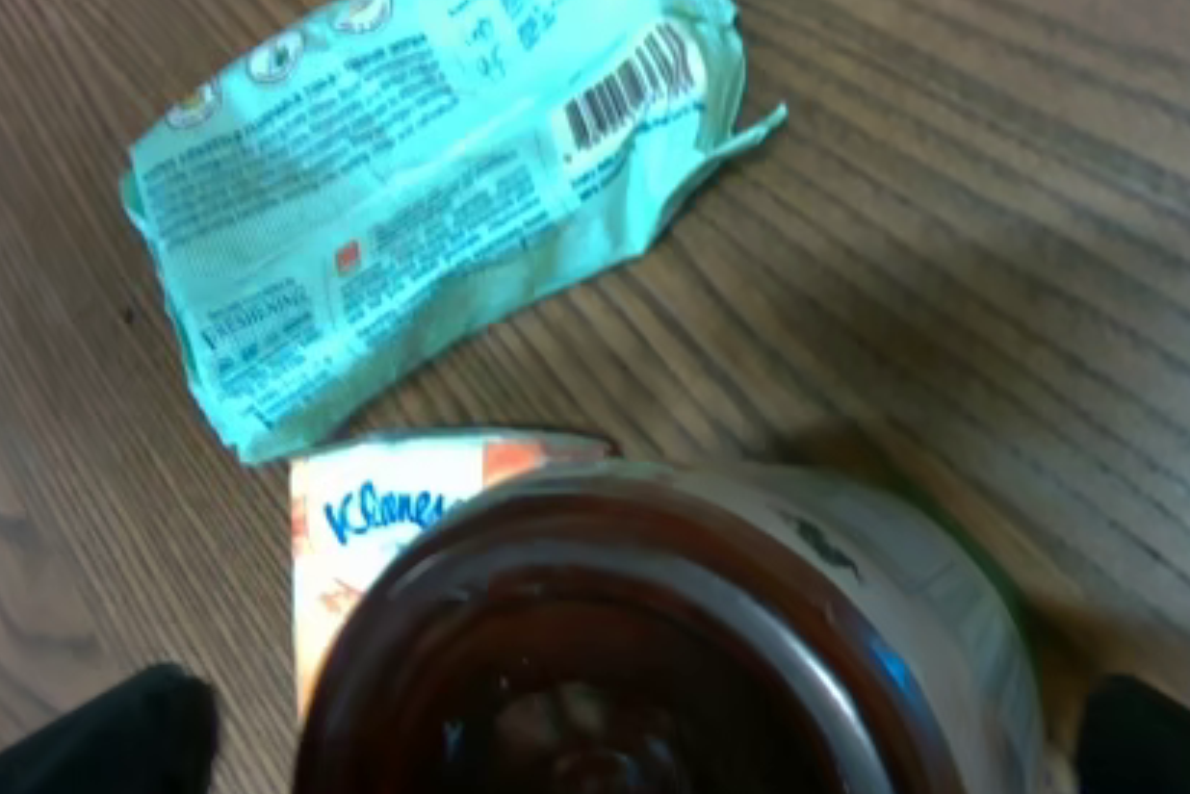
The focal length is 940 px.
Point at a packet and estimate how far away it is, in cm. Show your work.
Position in the image: (452, 148)
Opposite edges: (326, 6), (538, 298)
Apparent size = sqrt((538 - 326)**2 + (298 - 6)**2) = 361 px
True size ~ 6.9 cm
Distance = focal length * true size / apparent size = 940 * 6.9 / 361 = 18.0 cm
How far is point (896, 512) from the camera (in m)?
0.129
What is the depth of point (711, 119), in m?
0.152
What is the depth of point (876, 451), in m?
0.151
